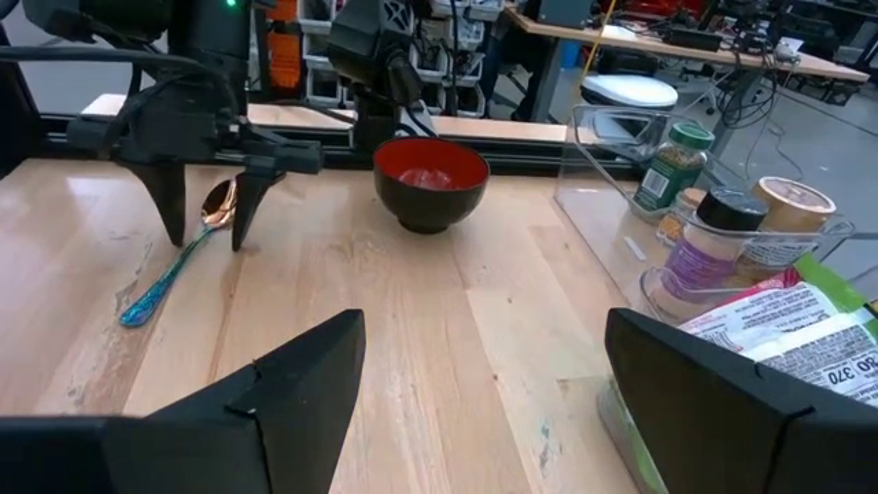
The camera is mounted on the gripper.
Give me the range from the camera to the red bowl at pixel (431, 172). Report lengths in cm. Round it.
It's about 48 cm away.

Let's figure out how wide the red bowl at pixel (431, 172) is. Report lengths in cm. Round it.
Somewhere near 10 cm.

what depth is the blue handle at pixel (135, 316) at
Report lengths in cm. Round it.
Roughly 31 cm from the viewpoint.

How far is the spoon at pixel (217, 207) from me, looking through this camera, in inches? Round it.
Around 16 in.

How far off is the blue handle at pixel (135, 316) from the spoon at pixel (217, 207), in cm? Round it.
Somewhere around 14 cm.

